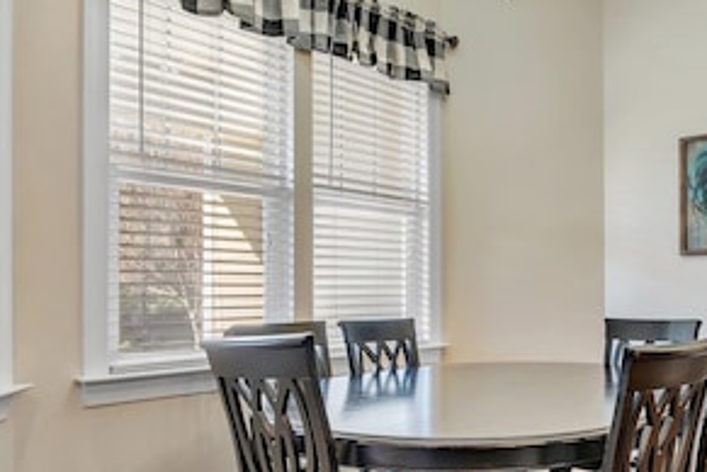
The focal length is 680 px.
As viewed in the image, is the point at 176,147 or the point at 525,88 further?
the point at 525,88

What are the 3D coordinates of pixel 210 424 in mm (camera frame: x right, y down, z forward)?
(-567, 783, 2845)

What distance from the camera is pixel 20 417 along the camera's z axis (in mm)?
2343

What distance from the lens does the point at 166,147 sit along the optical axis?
9.27ft

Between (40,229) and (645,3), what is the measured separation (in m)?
3.27

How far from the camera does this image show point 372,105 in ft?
11.8

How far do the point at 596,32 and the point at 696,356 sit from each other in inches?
118

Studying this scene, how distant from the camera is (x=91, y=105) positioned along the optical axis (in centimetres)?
260

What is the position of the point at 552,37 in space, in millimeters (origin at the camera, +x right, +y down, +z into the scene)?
(1190, -1150, 3954)

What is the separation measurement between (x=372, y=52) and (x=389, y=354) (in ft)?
4.92

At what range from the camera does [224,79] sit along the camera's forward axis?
3028mm

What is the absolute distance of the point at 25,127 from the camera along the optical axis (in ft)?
7.96

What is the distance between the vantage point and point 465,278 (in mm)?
3860

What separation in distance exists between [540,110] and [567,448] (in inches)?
108

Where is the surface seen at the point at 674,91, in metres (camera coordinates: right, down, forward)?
(1.79, -0.80, 3.60)

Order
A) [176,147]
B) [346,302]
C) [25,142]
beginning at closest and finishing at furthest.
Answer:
[25,142]
[176,147]
[346,302]

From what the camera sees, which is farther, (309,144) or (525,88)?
(525,88)

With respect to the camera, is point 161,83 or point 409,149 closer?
point 161,83

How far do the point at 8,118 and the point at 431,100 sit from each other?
2177 millimetres

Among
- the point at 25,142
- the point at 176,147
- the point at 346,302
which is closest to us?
the point at 25,142

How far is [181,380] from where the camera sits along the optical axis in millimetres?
2747

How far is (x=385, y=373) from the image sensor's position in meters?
2.77

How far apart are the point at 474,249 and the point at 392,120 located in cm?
86
